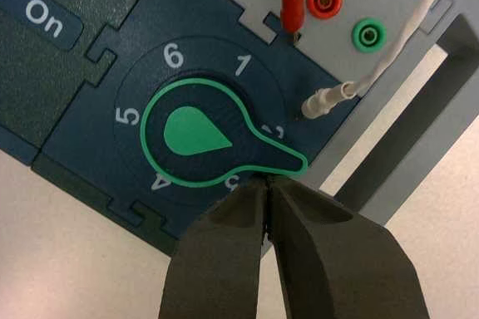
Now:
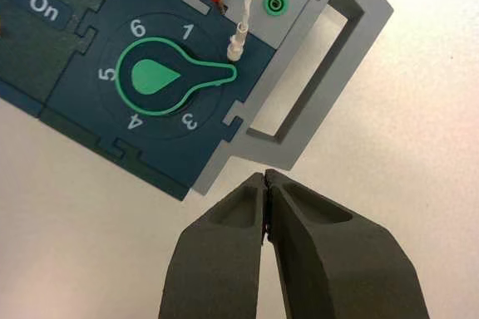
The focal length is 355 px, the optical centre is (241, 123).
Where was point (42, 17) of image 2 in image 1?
[41, 31]
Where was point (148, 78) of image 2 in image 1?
[186, 134]
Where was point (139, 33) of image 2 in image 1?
[174, 63]
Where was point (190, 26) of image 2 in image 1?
[246, 58]
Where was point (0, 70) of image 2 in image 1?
out of view
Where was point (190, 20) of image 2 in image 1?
[247, 49]
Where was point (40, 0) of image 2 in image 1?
[39, 7]
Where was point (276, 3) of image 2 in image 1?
[370, 35]
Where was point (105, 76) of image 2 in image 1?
[124, 119]
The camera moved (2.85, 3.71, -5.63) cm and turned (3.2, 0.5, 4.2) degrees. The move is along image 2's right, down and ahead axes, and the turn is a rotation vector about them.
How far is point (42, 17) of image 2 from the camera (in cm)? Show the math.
Same point in image 1: (41, 31)
Lens distortion: small
Corrected for the turn = (41, 31) rotated by (-3.2, -0.5, -4.2) degrees = (34, 66)
Disparity in y = 66 - 17 = 49 px
Pixels from centre = 66 - 123 = -57 px
Depth = (focal length * move down - pixels from centre * move ahead) / disparity = (355 * 3.71 - (-57) * (-5.63)) / 49 = (1317.05 - 320.91) / 49 = 996.14 / 49 = 20.3 cm
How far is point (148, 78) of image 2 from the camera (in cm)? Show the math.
Same point in image 1: (186, 134)
Lens distortion: small
Corrected for the turn = (186, 134) rotated by (-3.2, -0.5, -4.2) degrees = (184, 158)
Disparity in y = 158 - 78 = 80 px
Pixels from centre = 158 - 123 = 35 px
Depth = (focal length * move down - pixels from centre * move ahead) / disparity = (355 * 3.71 - 35 * (-5.63)) / 80 = (1317.05 - (-197.05)) / 80 = 1514.1 / 80 = 18.9 cm
